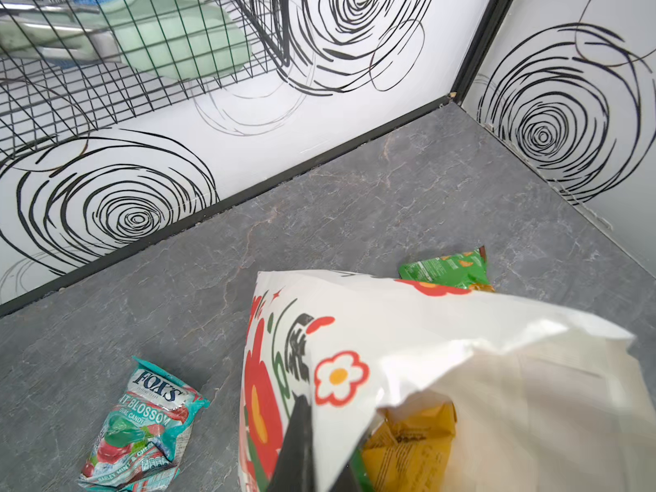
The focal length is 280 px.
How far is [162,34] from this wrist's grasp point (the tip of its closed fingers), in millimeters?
214

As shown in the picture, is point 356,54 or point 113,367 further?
point 356,54

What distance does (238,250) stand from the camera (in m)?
0.481

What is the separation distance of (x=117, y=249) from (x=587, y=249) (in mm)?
852

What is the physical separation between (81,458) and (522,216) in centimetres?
78.1

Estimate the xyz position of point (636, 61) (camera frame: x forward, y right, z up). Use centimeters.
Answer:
(44.9, 46.9, 26.4)

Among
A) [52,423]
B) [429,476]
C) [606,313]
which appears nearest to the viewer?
[429,476]

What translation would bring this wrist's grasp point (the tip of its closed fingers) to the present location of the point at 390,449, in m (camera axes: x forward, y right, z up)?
(0.133, 0.056, -0.105)

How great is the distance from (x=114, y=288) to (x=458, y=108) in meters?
0.785

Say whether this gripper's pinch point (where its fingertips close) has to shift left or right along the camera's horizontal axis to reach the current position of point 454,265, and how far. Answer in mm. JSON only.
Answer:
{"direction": "right", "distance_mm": 193}

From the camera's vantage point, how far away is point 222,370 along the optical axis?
39.7cm

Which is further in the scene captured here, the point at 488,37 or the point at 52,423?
the point at 488,37

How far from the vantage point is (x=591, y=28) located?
474mm

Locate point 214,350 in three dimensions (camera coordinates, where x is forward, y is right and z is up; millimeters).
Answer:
(408, -173, -149)

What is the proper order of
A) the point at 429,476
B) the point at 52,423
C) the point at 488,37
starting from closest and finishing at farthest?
the point at 429,476
the point at 52,423
the point at 488,37

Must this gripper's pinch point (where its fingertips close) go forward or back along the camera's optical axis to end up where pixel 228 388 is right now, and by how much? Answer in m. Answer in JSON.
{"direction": "forward", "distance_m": 0.293}

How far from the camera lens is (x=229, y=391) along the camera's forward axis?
0.385m

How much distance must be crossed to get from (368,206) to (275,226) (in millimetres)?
181

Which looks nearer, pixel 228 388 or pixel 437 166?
pixel 228 388

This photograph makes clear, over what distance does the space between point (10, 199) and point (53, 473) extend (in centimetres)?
34.7

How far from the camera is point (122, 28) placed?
15.8 cm

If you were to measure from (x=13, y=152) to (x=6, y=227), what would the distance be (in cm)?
12.7

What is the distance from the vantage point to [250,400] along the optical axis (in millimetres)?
126

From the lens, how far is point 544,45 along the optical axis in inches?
21.08

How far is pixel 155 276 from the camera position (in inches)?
17.87

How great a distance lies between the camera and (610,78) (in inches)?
18.90

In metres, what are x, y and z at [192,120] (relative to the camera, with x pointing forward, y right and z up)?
(0.416, -0.210, 0.180)
